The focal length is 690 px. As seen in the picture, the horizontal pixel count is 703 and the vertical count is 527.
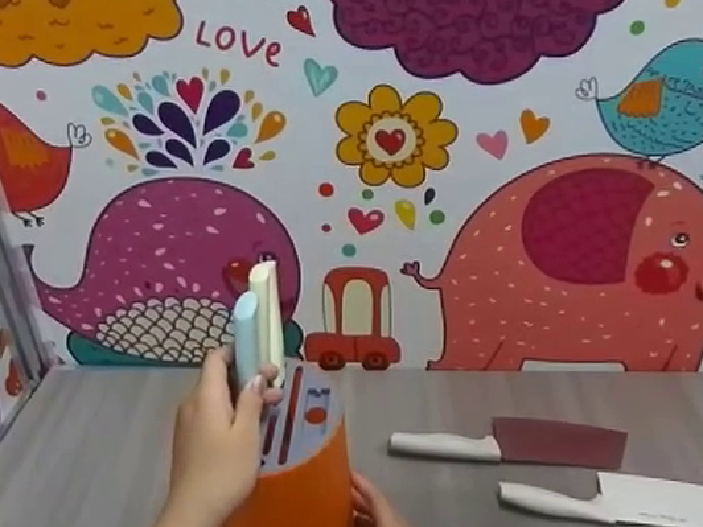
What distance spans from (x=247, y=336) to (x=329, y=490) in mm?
159

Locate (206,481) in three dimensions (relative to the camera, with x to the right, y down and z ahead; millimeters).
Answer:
(-104, 155, 495)

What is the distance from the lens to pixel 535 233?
0.86 m

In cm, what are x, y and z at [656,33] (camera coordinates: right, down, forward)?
(32.5, -24.5, 72.5)

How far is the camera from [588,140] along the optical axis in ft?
2.59

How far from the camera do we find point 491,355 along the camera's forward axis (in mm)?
962

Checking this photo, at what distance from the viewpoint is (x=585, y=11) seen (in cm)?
71.7

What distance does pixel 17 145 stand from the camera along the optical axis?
2.802ft

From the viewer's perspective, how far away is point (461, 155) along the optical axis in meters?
0.81

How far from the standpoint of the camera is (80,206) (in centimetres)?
89.8

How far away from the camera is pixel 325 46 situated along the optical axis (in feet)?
2.50

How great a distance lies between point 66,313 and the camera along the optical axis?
0.99 meters

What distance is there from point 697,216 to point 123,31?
27.96 inches

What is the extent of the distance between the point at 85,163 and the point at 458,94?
0.47m

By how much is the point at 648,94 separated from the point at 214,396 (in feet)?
1.87

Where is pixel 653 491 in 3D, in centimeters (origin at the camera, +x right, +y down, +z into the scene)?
(33.4, 25.1, 76.8)
